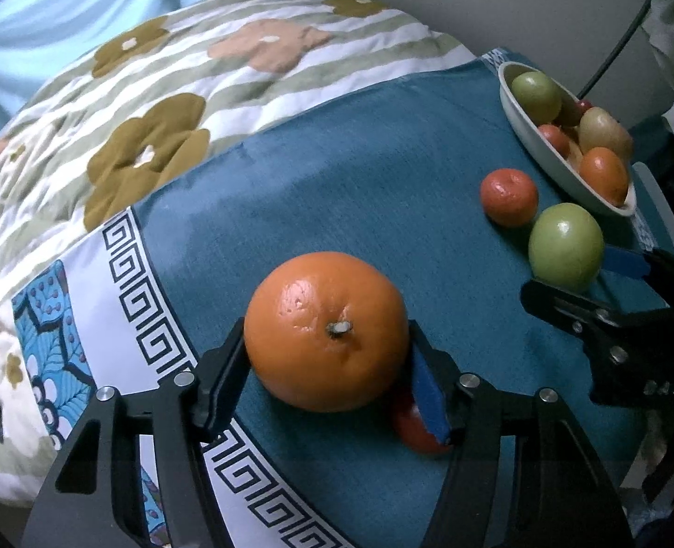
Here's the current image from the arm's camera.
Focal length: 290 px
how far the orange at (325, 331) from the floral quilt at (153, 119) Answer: They're about 52.5 centimetres apart.
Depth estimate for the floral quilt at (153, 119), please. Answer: Maybe 38.0 centimetres.
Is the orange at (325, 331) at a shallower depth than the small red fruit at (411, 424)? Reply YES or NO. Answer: YES
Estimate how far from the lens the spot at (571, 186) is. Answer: I'd estimate 16.0 centimetres.
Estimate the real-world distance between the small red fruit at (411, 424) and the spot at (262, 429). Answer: Around 6.5 centimetres.
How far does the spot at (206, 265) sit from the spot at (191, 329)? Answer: ~3.4 centimetres
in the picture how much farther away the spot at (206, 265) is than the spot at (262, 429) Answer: That's about 2.1 centimetres.
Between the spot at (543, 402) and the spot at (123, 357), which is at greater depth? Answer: The spot at (123, 357), by depth.
